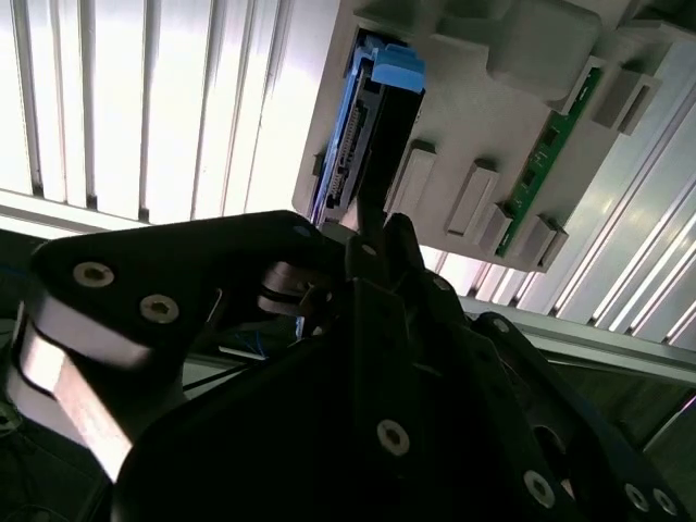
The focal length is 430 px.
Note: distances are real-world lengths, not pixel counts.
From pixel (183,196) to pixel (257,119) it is 8.6 cm.
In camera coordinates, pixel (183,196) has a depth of 32.9 cm.
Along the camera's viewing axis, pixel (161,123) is 30.0 cm out.
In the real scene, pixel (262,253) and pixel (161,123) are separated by 24.5 cm, point to point.
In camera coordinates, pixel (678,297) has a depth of 37.4 cm.
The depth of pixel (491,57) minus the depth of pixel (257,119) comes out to -14.2 cm.
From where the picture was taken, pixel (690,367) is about 41.4 cm away.
